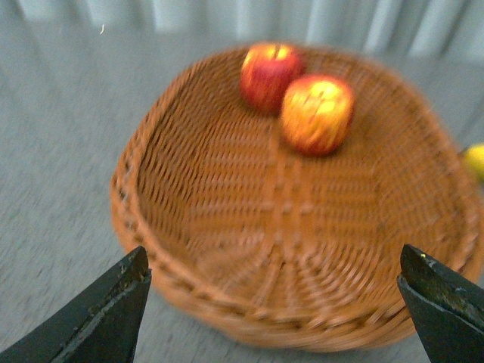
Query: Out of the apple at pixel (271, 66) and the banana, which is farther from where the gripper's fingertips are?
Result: the banana
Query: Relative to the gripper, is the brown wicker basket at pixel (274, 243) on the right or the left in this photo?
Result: right
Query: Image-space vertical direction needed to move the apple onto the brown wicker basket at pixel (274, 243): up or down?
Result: down
